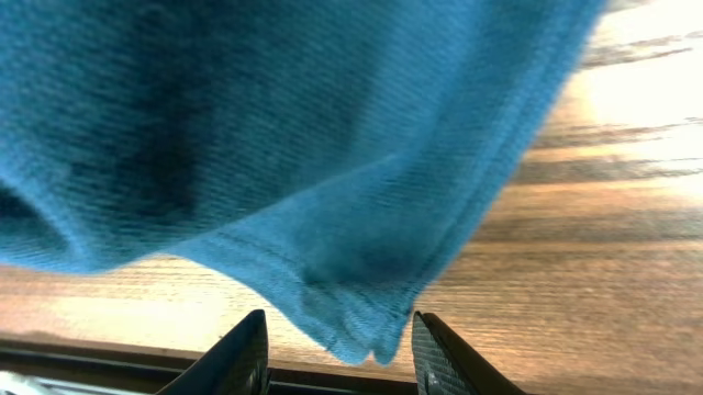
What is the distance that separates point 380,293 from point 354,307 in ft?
0.040

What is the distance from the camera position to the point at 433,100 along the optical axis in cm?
6.2

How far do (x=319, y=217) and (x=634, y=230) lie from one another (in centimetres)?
7.0

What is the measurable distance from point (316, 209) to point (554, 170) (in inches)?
2.05

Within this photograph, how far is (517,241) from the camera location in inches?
3.34

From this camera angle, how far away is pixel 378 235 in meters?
0.091

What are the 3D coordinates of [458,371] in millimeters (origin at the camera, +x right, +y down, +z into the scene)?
(19, 31, 62)

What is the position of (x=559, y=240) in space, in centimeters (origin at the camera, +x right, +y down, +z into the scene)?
(4.9, 1.0, 8.2)

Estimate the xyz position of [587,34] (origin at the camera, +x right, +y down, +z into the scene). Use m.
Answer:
(0.037, -0.025, 0.054)

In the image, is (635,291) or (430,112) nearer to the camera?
(430,112)

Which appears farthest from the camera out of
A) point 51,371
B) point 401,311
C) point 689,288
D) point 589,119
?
point 51,371

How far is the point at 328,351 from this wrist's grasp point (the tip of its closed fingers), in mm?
52

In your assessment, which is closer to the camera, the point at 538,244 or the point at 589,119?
the point at 589,119

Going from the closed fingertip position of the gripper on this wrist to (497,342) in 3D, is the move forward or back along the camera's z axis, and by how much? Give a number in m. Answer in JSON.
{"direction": "forward", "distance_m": 0.019}

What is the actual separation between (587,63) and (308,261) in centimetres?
8.1

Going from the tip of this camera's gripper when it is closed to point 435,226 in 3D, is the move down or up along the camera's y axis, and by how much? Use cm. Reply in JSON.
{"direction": "up", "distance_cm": 2.8}

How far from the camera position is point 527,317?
102mm

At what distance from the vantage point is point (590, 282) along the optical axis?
89mm

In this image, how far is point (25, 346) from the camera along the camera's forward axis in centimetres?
21.8

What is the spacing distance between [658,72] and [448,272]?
61mm

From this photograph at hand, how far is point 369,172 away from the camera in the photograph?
0.075 metres

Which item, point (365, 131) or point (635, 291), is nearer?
point (365, 131)

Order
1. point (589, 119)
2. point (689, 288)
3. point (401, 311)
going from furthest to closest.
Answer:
point (401, 311) → point (689, 288) → point (589, 119)

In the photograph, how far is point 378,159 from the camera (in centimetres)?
7.0

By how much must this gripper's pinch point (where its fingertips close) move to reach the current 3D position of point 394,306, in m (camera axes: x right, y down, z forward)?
(0.015, -0.001, 0.016)

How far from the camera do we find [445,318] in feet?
0.365
